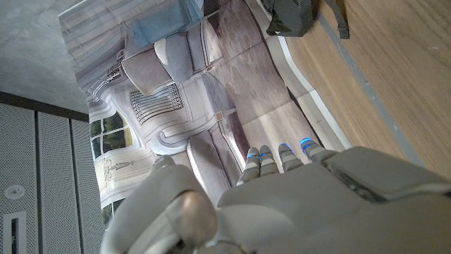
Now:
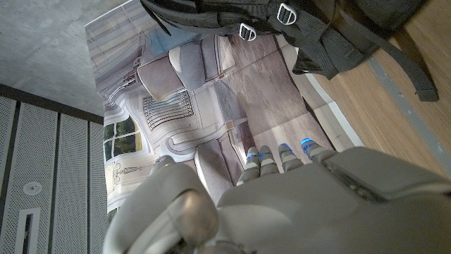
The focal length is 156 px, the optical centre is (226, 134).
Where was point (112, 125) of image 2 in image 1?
[98, 121]
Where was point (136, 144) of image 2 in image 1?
[126, 140]
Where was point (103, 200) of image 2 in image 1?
[95, 197]
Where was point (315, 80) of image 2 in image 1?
[298, 70]
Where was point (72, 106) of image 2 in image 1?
[50, 103]
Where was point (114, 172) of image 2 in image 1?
[105, 169]
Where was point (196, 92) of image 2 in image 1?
[184, 84]
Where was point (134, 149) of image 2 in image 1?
[124, 144]
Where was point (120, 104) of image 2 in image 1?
[106, 99]
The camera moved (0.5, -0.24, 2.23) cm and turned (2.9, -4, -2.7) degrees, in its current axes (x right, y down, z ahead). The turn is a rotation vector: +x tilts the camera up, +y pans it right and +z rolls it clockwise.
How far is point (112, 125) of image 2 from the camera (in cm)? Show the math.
Same point in image 1: (98, 121)
Lens distortion: small
Without the rotation = (98, 121) rotated by (-2.9, 4, 2.7) degrees = (116, 124)
Shift in x = 116 - 112 = 4 px, too small to triangulate
Depth by eye ≈ 72.7 cm
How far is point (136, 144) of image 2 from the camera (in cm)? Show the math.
Same point in image 1: (126, 140)
Lens distortion: small
Without the rotation = (126, 140) rotated by (-2.9, 4, 2.7) degrees = (140, 143)
Shift in x = 140 - 136 = 4 px, too small to triangulate
Depth by eye ≈ 67.7 cm
